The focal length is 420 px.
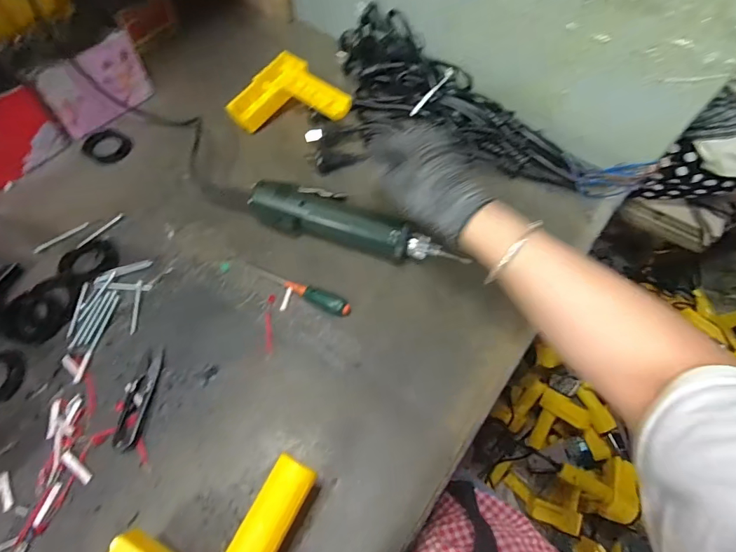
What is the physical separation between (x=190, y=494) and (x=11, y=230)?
1.219ft

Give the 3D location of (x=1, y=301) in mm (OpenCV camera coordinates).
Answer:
(-372, 26, 422)

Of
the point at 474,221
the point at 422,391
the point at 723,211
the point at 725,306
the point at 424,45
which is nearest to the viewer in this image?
the point at 474,221

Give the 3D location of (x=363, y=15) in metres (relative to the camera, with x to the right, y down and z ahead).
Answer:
(-0.006, -0.366, 0.583)

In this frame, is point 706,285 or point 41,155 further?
point 706,285

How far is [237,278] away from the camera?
454 mm

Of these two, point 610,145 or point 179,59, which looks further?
point 179,59

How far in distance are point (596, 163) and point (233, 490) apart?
558 millimetres

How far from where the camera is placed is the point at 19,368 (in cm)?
40.1

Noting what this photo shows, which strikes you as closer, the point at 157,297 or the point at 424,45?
the point at 157,297

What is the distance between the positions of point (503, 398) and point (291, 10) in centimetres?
94.9

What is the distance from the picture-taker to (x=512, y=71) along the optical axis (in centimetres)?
54.0

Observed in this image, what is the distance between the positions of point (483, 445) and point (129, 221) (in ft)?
3.02

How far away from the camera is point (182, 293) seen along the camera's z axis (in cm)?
44.4

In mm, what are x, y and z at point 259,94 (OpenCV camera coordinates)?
(-148, -247, 568)

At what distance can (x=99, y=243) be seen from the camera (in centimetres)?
46.9

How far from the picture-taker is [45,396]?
1.279 ft

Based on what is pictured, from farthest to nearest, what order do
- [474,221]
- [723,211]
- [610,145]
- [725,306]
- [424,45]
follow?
[725,306] → [723,211] → [424,45] → [610,145] → [474,221]

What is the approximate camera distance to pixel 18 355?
1.331 ft

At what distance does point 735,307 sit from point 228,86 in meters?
1.52

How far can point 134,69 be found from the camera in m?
0.55

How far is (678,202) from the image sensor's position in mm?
895

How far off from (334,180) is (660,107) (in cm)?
38.0
